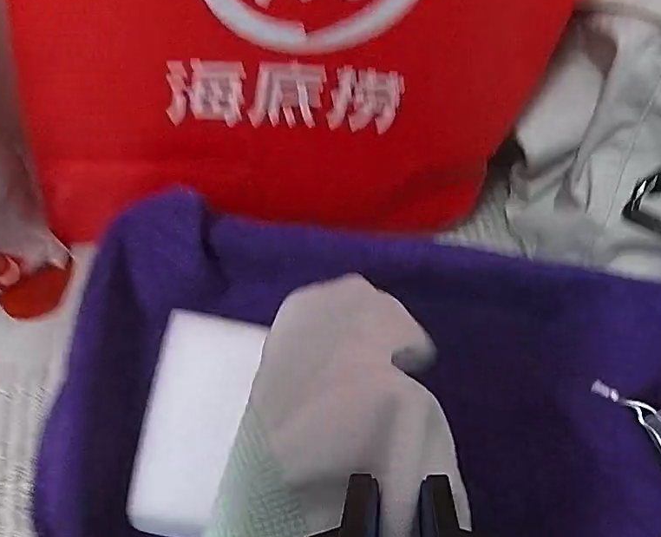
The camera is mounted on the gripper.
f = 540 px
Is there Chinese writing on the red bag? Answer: Yes, the red bag has Chinese characters on it.
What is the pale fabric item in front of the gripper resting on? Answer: It is resting in a purple, fabric-like bin or on purple cloth, partly over a white block.
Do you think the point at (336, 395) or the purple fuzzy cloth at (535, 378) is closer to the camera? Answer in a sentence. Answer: Comparing the point at (336, 395) and the purple fuzzy cloth at (535, 378), the smaller distance from the camera belongs to the point at (336, 395).
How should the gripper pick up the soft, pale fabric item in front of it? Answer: Pinch a fold gently and lift slowly.
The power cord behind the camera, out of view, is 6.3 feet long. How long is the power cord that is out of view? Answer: 6.3 feet
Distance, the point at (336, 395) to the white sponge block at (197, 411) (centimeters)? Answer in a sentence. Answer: The estimated distance from the white sponge block at (197, 411) to the point at (336, 395) is 6.7 centimeters.
